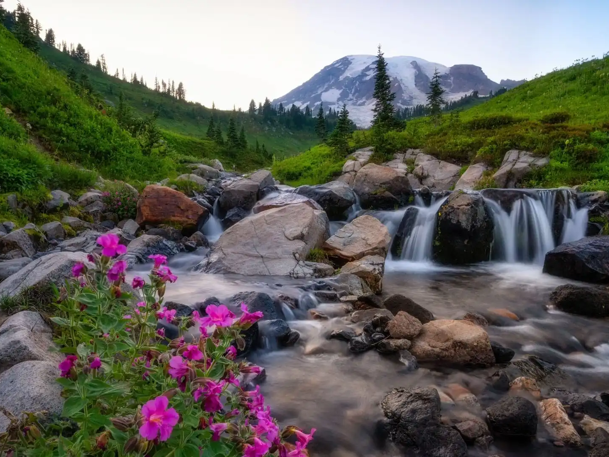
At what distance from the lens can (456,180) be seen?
18.4 m

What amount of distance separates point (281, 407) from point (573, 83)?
3744 cm

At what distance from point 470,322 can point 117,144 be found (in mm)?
16765

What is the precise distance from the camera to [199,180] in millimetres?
19212

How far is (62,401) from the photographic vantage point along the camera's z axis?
2.54 m

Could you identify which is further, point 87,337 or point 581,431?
point 581,431

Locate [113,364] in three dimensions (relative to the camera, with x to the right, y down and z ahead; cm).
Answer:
(-99, 71, 193)

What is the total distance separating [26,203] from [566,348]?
41.0 feet

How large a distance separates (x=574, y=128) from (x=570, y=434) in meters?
19.3

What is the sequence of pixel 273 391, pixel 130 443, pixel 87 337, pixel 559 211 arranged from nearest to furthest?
pixel 130 443 → pixel 87 337 → pixel 273 391 → pixel 559 211

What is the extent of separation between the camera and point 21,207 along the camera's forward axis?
9473mm

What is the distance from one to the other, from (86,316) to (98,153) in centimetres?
1612

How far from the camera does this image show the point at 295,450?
6.51ft

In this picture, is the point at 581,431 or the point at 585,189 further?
the point at 585,189

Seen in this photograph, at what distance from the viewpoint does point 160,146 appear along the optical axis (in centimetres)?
2138

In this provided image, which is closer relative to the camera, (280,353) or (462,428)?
(462,428)

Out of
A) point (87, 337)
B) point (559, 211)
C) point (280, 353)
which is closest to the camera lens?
point (87, 337)

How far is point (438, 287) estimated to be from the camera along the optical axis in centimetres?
969

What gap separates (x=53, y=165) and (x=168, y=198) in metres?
3.78

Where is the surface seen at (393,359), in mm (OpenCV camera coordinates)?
(1333, 1966, 5576)

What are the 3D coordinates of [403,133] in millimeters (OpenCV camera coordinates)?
(6805, -6493, 25563)

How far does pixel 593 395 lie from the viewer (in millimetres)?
4910

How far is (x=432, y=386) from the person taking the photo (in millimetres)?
4730
